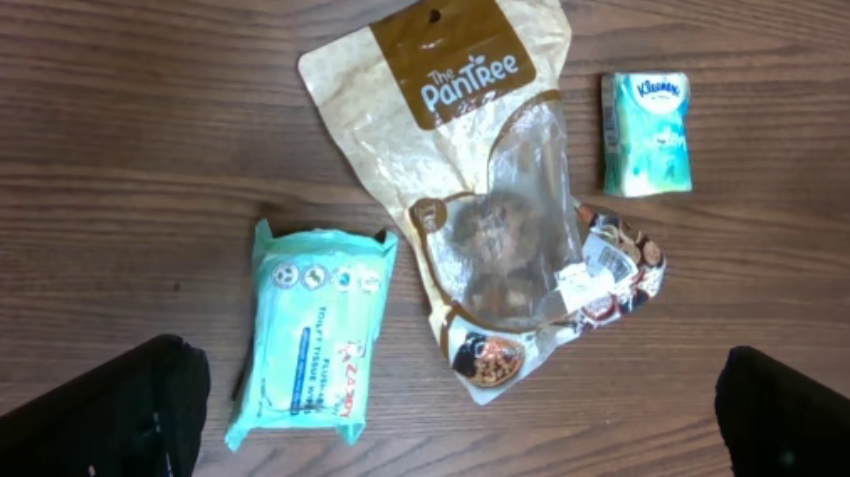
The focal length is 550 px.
> I'd like the real length of the packet at (x=644, y=98), please.
71 mm.
> What's the z-distance of the tan PanTree snack bag from the camera?
285 mm.
> Hey, how wide's the packet at (x=644, y=98)?
47 mm.
> How far into the scene is the teal wipes pack at (x=323, y=269), counting from the camera?
293 mm.
